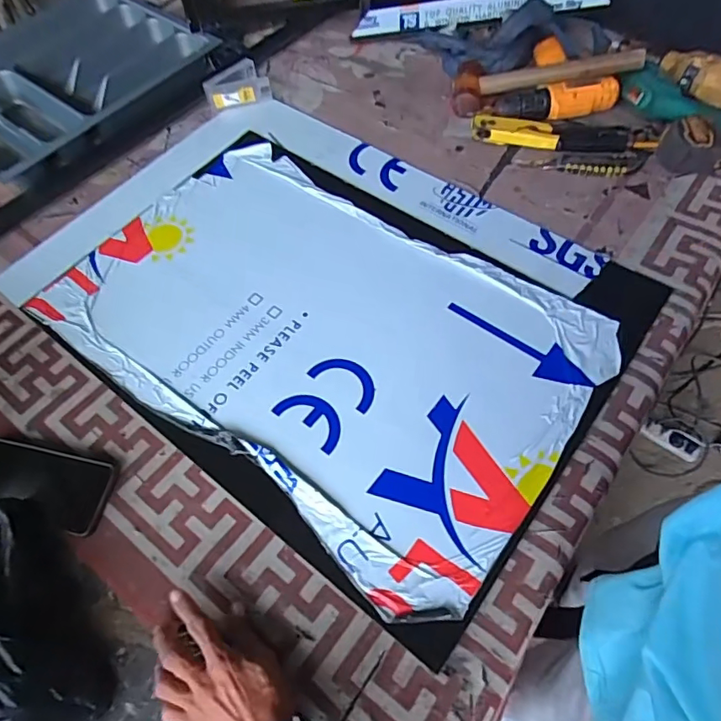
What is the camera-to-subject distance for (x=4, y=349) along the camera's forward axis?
0.67 meters

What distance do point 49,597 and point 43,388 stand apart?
262 millimetres

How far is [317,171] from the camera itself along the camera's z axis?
80.6 centimetres

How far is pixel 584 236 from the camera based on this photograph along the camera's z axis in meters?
0.72

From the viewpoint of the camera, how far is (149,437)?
0.60m

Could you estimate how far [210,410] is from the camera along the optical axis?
0.61 meters

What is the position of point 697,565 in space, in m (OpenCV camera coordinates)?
(0.226, 0.137, 0.344)

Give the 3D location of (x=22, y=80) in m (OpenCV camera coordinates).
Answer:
(-0.587, -0.486, 0.891)

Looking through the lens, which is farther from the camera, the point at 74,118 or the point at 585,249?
the point at 74,118

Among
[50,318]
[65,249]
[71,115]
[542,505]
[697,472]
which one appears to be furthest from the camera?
[697,472]

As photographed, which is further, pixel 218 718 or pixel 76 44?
pixel 76 44

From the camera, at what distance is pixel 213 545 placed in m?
0.54

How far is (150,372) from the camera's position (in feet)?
2.10

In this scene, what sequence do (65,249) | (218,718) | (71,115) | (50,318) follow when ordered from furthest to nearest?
(71,115) → (65,249) → (50,318) → (218,718)

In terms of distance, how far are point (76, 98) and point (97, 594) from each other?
822 millimetres

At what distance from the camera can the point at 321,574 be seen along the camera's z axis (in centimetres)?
51.9

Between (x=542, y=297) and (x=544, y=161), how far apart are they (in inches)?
10.42

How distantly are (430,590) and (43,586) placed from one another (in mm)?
378

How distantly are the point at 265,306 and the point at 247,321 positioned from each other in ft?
0.10

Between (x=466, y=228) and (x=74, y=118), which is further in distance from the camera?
(x=74, y=118)

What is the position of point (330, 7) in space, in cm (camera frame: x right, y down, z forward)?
(-5.6, -66.3, 96.6)

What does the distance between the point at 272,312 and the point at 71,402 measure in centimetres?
26.8

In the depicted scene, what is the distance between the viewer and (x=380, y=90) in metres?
0.89
